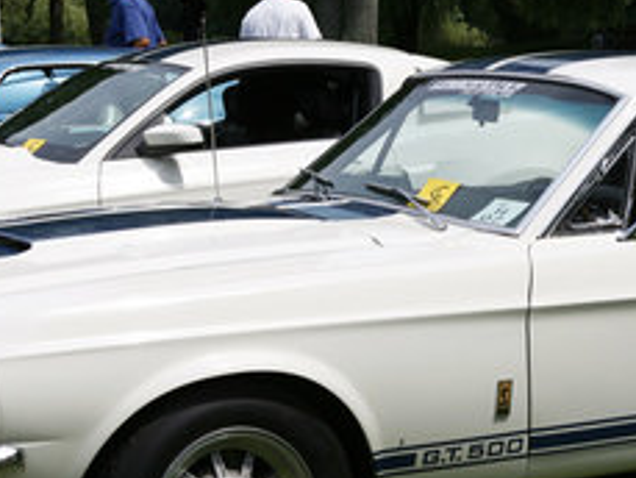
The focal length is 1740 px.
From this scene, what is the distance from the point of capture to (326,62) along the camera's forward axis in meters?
8.78

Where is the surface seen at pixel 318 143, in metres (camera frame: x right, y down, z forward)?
(0.00, -0.48, 8.78)

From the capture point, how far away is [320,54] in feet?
28.8

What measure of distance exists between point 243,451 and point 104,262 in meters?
0.70

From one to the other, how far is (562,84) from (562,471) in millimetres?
1357

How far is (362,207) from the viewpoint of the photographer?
5899 mm

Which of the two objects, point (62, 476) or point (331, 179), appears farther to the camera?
point (331, 179)

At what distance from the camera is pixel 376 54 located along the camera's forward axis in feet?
29.3

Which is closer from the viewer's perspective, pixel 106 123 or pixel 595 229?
pixel 595 229

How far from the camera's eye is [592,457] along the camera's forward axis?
5.50 meters

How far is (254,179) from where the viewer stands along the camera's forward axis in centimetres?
848

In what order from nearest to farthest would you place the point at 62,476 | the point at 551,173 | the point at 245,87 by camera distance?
the point at 62,476, the point at 551,173, the point at 245,87

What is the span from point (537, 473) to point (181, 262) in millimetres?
1297

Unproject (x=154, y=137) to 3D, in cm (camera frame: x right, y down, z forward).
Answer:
(-72, -45, 790)

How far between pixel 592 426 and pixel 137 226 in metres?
1.60

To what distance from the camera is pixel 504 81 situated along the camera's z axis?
20.1 feet

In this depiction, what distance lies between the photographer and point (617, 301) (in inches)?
214

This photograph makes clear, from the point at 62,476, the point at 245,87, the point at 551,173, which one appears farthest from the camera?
the point at 245,87

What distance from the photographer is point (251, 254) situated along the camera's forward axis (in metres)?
5.29

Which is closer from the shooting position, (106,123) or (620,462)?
(620,462)

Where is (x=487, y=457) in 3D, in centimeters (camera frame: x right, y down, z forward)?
(52, 67, 532)

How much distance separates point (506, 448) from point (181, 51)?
413cm
